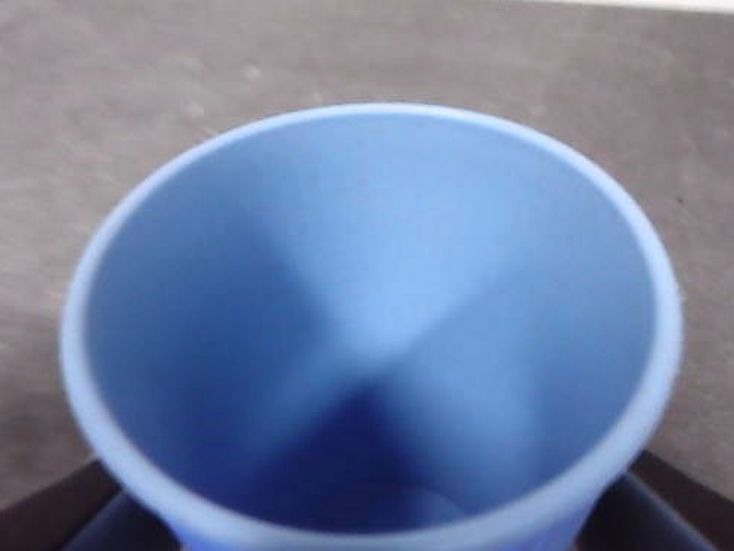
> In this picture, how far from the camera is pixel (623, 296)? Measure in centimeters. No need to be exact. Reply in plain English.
The camera sees pixel (623, 296) at a depth of 9 centimeters.
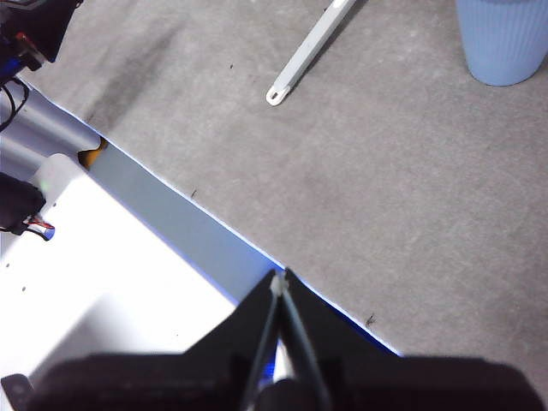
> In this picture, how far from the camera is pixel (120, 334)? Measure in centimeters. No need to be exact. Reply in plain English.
The camera sees pixel (120, 334) at a depth of 39 centimeters.
